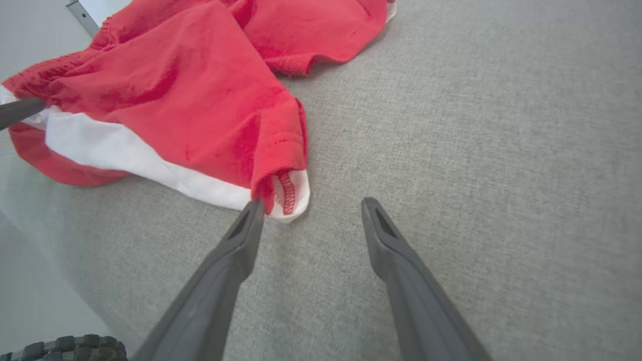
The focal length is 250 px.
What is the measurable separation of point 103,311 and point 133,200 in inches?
2.76

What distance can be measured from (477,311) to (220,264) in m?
0.09

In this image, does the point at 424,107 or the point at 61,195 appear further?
the point at 61,195

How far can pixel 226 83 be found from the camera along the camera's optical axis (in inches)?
6.56

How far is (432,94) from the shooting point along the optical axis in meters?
0.15

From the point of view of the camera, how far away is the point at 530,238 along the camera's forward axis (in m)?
0.09

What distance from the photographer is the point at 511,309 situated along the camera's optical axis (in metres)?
0.08

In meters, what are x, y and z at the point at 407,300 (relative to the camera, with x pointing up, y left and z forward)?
(-0.028, -0.024, 0.068)

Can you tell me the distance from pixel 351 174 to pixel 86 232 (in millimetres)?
188

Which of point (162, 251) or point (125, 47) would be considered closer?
point (162, 251)

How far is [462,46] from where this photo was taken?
16.5cm

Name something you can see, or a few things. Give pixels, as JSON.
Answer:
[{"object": "ribbed black knob", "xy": [65, 347]}]

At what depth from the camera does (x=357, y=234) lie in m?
0.11

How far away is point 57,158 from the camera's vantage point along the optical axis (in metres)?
0.19

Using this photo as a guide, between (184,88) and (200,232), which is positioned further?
(184,88)

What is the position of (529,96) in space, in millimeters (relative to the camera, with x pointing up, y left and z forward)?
(57, -114, 130)

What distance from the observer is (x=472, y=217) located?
0.10 meters

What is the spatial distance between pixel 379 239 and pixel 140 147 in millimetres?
170
